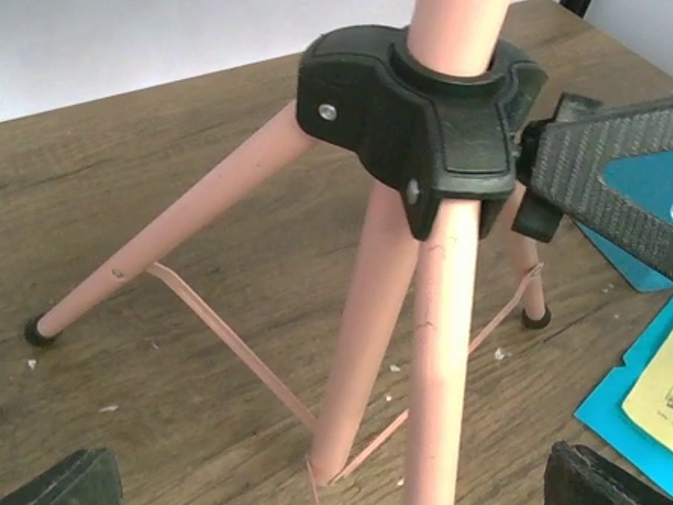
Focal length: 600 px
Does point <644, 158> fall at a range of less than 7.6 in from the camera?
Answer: no
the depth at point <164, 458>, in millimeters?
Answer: about 339 mm
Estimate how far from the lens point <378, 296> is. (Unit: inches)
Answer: about 8.0 in
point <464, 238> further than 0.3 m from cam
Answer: no
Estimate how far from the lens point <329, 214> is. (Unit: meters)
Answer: about 0.487 m
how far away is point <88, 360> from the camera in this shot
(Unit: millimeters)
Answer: about 374 mm
